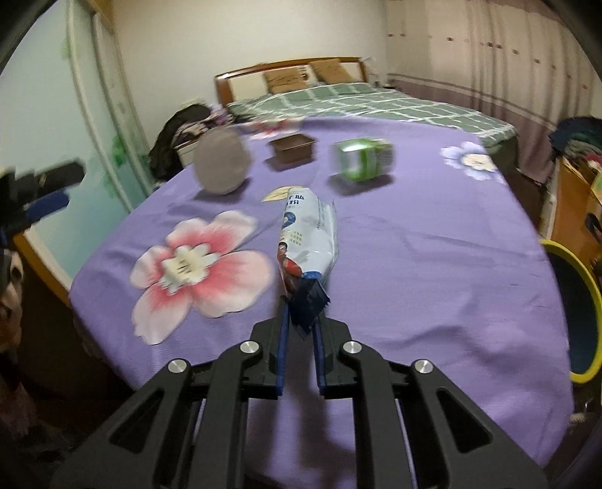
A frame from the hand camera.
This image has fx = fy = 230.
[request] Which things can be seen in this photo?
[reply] A gripper, a white packet, a purple flowered cloth, a brown container, a green and white item, a pale rounded object, a bed with pillows, and curtains.
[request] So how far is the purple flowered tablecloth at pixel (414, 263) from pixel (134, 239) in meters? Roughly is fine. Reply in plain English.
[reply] Roughly 0.35 meters in a straight line.
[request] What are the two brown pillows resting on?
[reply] The bed
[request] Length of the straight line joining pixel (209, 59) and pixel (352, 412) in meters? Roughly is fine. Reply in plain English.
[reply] Looks like 2.67 meters.
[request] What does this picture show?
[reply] A gripper holds a small, mostly white packet over a table with a purple flowered cloth in a bedroom.
